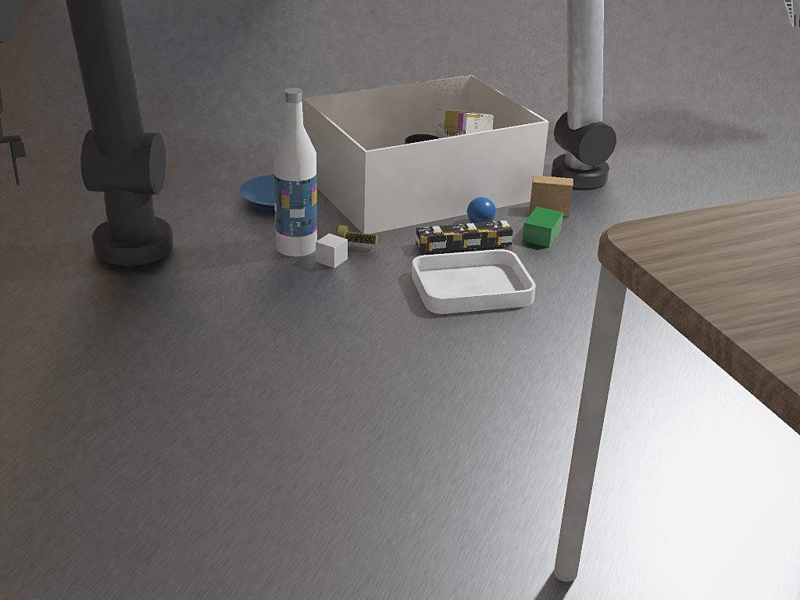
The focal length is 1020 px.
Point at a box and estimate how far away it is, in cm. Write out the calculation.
Location: (551, 194)
Edge pixels: (531, 194), (570, 197)
Size in the image = √((570 - 531)² + (197 - 194)²) = 39 px
True size ≈ 7.7 cm
Distance = focal length · true size / size in the image = 1020 · 7.7 / 39 = 201.4 cm
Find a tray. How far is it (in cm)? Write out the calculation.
Location: (473, 281)
Edge pixels: (415, 286), (531, 276)
Size in the image = √((531 - 415)² + (286 - 276)²) = 116 px
True size ≈ 20.3 cm
Distance = focal length · true size / size in the image = 1020 · 20.3 / 116 = 178.5 cm
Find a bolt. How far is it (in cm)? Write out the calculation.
Location: (356, 236)
Edge pixels: (336, 230), (376, 242)
Size in the image = √((376 - 336)² + (242 - 230)²) = 42 px
True size ≈ 7.6 cm
Distance = focal length · true size / size in the image = 1020 · 7.6 / 42 = 184.6 cm
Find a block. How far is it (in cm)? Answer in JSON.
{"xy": [542, 226], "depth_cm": 191.6}
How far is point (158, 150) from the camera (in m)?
1.782
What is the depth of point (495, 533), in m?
1.276
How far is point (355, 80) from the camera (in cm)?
270.1
